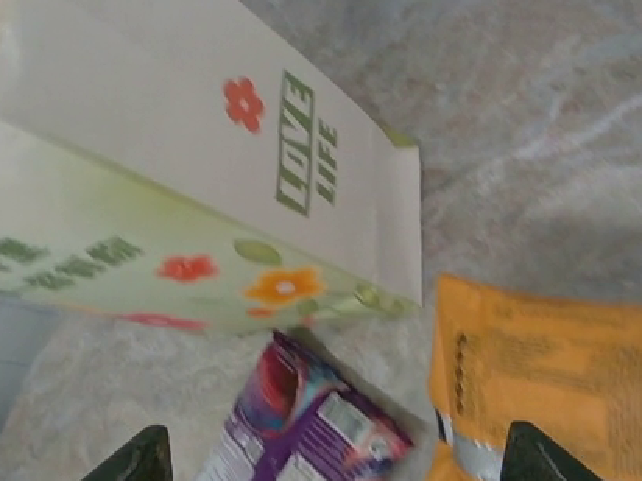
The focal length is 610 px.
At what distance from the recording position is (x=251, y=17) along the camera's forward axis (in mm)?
292

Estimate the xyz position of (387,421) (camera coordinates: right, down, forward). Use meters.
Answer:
(0.038, 0.104, 0.351)

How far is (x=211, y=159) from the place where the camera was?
253 millimetres

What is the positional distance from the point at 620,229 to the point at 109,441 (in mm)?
430

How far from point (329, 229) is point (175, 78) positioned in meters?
0.110

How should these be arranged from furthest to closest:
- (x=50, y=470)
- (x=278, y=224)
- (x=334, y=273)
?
(x=50, y=470) → (x=334, y=273) → (x=278, y=224)

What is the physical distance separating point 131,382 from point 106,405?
0.037 metres

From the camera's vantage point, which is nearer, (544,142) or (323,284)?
(323,284)

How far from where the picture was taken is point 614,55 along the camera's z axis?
13.63 inches

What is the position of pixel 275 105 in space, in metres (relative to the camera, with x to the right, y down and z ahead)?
(-0.022, -0.065, 0.294)

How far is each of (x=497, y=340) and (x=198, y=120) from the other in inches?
6.16

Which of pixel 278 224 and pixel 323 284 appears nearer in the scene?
pixel 278 224

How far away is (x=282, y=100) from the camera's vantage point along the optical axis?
0.983ft

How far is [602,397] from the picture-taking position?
22.4 centimetres

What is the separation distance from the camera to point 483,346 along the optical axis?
265mm

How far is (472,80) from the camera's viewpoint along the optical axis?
402 mm

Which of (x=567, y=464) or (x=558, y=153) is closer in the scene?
(x=567, y=464)

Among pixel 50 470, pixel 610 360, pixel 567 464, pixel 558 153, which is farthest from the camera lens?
pixel 50 470

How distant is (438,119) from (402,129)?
28mm

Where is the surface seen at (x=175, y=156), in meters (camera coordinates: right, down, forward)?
(-0.057, -0.033, 0.237)

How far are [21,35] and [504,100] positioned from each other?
28.4 centimetres

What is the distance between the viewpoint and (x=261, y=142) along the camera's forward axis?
0.280 meters

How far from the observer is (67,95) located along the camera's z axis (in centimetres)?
20.3
